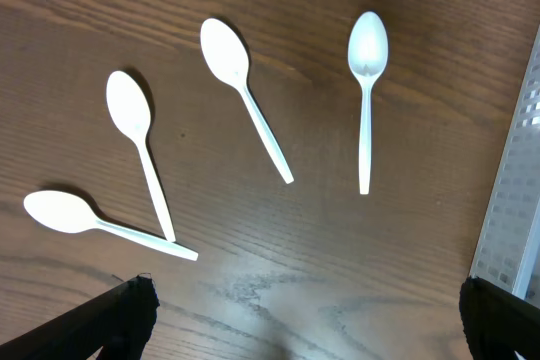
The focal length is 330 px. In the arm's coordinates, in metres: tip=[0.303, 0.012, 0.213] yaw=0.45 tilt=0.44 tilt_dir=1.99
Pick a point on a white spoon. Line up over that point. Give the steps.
White spoon: pixel (56, 208)
Spot straight below the gripper: (301, 212)
Offset right in the picture ≈ -0.236 m
Offset up in the picture ≈ 0.003 m
Picture right, in the arm's axes = (cos(yaw), sin(yaw)) = (cos(0.45), sin(0.45)) = (0.900, 0.435)
Picture up, in the arm's axes = (-sin(yaw), cos(yaw)) = (-0.435, 0.900)
Move = offset right · picture right + offset up · picture up = -0.236 · (0.900, 0.435) + 0.003 · (-0.435, 0.900) = (-0.214, -0.100) m
New position = tip + move = (0.303, 0.012) + (-0.214, -0.100) = (0.089, -0.088) m
Length of the move = √((-0.214)² + (-0.100)²) = 0.236 m
Already lined up (within 0.02 m)? 0.236 ≥ 0.02, so no
